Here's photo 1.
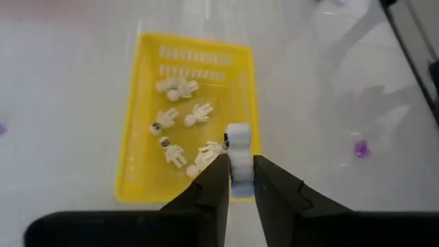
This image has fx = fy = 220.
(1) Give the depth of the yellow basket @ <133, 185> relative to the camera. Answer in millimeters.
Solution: around 175 mm
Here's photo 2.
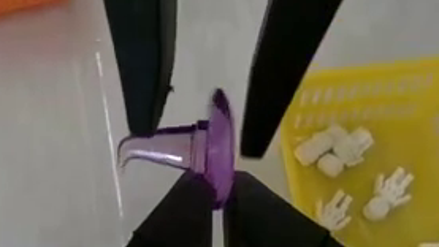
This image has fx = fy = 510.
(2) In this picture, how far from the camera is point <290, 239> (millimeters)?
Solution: around 75 mm
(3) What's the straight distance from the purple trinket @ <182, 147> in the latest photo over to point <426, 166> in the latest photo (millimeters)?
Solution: around 247 mm
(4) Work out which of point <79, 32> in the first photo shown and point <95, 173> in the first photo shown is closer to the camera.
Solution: point <95, 173> in the first photo shown
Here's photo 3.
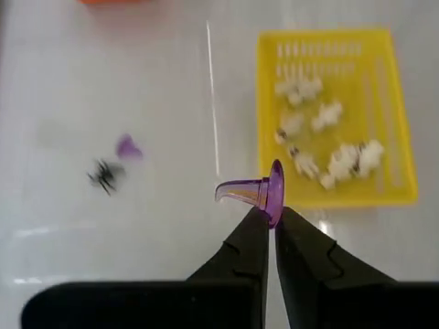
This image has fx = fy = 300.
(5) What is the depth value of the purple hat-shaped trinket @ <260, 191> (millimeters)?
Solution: around 99 mm
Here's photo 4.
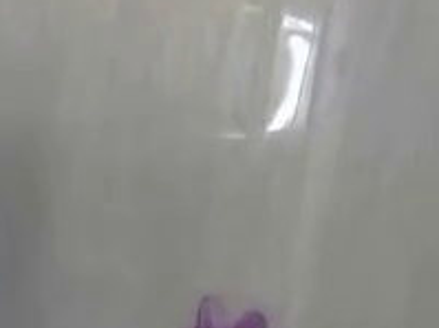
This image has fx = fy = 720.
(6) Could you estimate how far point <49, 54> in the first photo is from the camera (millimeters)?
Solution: around 236 mm
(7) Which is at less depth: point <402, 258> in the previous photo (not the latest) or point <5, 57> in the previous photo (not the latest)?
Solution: point <402, 258> in the previous photo (not the latest)
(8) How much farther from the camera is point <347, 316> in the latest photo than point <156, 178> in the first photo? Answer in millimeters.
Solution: 125 mm
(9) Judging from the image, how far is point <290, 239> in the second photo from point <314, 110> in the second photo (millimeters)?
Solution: around 232 mm
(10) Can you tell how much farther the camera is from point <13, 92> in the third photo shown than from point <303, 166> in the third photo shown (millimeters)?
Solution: around 81 mm
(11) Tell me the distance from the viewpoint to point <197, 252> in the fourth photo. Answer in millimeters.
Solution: around 326 mm
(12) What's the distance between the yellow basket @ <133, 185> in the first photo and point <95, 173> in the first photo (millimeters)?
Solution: around 57 mm
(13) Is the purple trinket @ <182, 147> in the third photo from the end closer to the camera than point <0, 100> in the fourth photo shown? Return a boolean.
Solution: true
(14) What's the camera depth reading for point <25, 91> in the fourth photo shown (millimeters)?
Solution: around 315 mm
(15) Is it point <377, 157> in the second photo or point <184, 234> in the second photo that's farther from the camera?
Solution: point <377, 157> in the second photo
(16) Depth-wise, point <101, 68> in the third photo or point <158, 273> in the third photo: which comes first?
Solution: point <158, 273> in the third photo
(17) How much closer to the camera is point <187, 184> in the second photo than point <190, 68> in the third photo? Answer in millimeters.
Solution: 217 mm
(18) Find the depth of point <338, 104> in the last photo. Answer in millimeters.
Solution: around 329 mm
